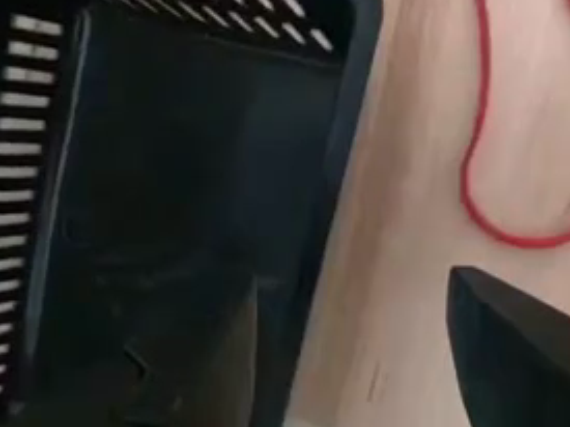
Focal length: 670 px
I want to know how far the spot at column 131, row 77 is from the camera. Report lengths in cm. 18.9 cm
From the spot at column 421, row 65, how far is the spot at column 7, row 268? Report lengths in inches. 5.1 in
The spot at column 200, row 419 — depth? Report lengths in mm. 70 mm
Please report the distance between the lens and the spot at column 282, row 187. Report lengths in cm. 17.6 cm
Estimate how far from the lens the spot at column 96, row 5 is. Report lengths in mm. 187 mm
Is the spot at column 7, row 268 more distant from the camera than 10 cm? Yes
